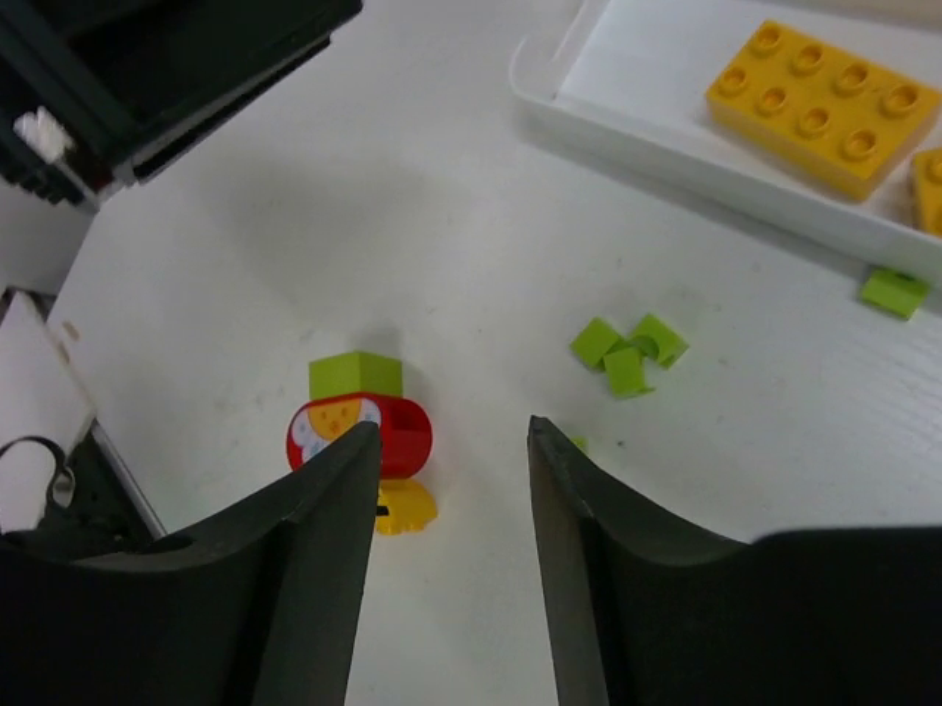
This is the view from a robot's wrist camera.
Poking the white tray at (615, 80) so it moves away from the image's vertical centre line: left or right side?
Left
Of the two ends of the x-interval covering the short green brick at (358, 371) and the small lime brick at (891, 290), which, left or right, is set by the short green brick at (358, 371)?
Left
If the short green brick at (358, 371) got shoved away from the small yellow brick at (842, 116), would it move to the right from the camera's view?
No
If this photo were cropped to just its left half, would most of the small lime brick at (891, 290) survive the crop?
No
